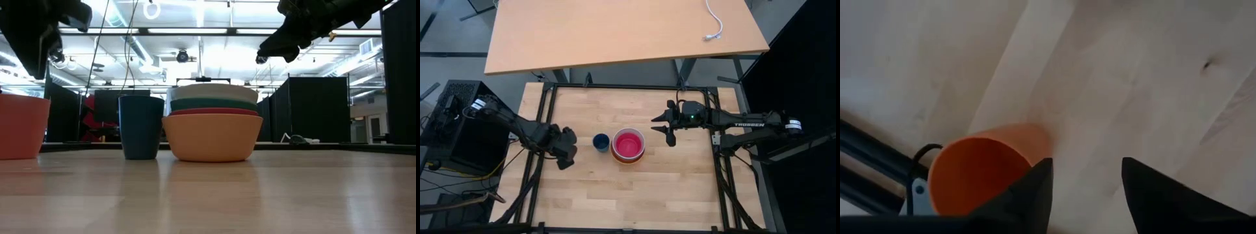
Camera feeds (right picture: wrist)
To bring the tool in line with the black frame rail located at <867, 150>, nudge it left.
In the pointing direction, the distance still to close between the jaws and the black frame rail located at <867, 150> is thirteen centimetres.
